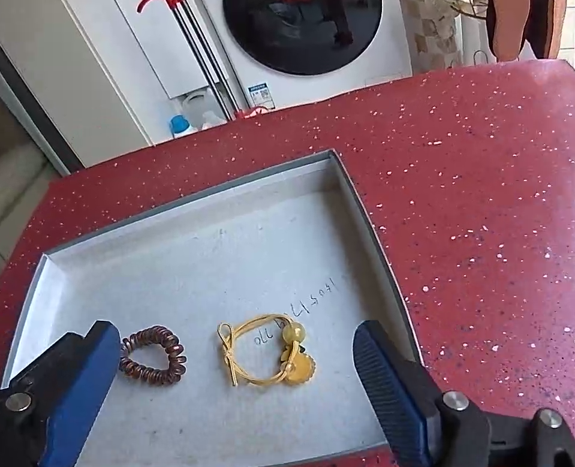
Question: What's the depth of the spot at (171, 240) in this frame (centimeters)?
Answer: 31.2 cm.

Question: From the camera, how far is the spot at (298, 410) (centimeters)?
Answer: 19.0 cm.

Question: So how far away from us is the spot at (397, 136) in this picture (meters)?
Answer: 0.326 m.

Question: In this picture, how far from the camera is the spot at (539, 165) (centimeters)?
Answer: 25.5 cm.

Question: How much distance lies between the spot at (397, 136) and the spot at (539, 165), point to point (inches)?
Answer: 5.3 in.

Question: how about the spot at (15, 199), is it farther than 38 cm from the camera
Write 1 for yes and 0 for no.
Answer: 1

